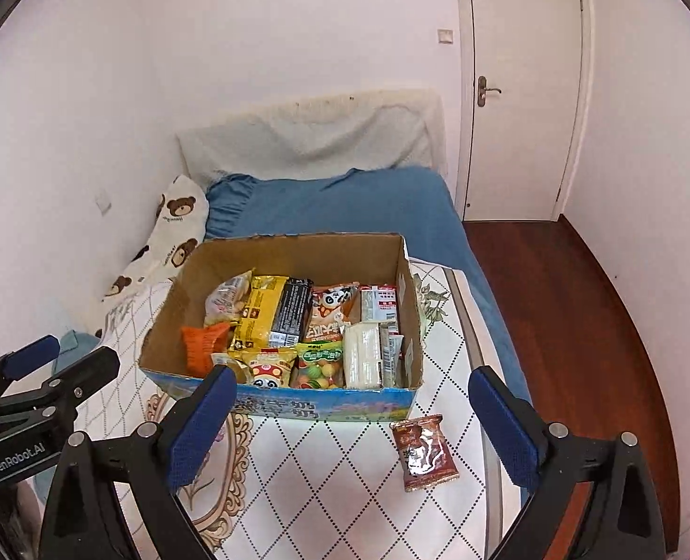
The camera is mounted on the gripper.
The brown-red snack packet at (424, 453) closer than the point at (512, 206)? Yes
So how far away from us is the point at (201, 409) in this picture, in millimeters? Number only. 77
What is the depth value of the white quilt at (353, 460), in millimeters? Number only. 288
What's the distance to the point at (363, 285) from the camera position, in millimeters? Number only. 459
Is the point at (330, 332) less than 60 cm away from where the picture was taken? Yes
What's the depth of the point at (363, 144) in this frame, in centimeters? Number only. 138.3
